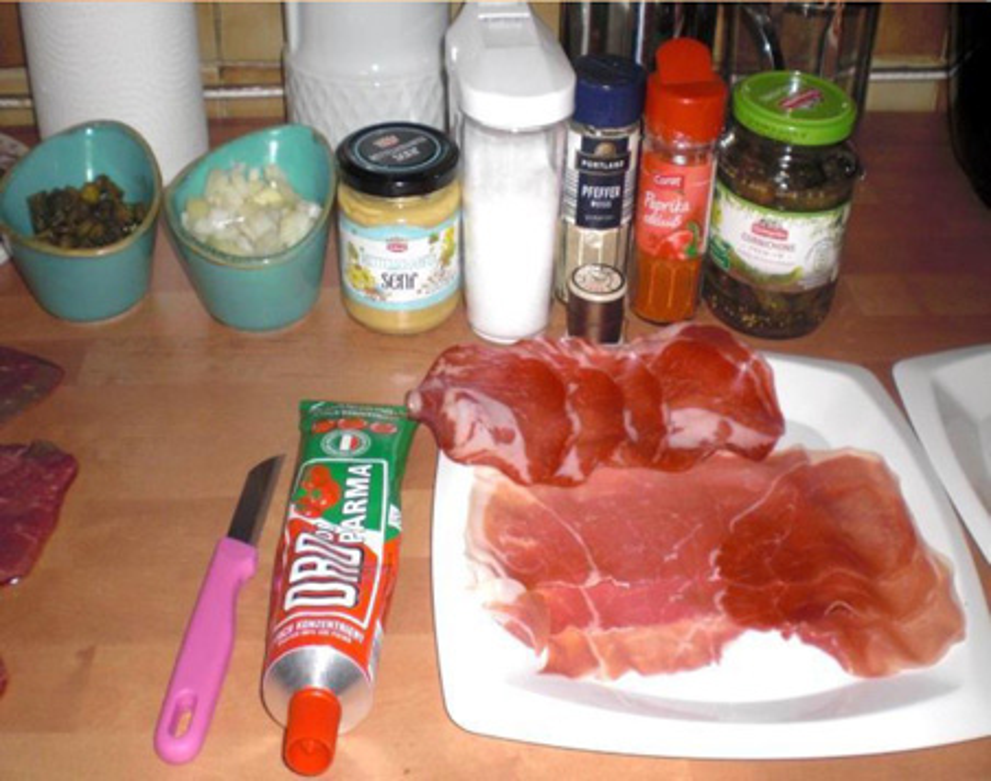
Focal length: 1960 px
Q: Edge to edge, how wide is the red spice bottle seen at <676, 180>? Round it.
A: 4 cm
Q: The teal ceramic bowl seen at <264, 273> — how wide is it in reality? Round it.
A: 8 cm
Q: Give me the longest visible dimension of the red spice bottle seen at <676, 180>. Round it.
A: 14 cm
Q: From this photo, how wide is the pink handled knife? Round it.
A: 2 cm
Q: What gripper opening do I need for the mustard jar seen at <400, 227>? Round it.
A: 6 cm
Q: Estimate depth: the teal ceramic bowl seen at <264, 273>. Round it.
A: 98 cm
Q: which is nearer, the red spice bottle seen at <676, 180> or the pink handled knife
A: the pink handled knife
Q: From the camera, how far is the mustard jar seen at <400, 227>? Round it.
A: 97 cm
